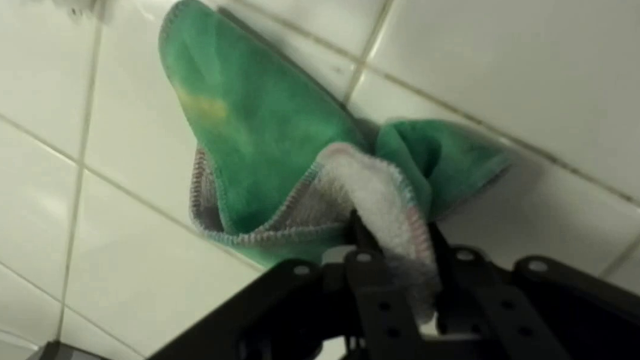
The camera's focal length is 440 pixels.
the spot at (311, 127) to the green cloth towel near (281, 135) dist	1.2 cm.
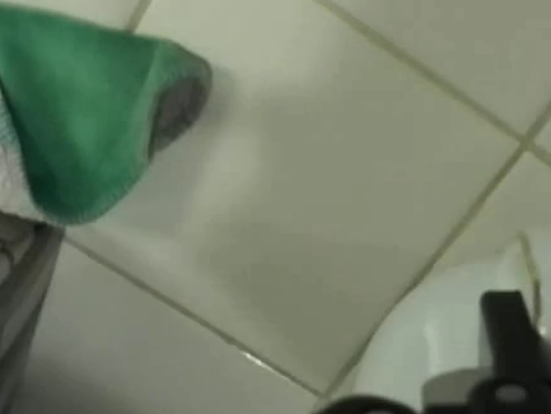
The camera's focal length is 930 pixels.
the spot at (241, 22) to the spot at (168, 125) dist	3.6 cm.
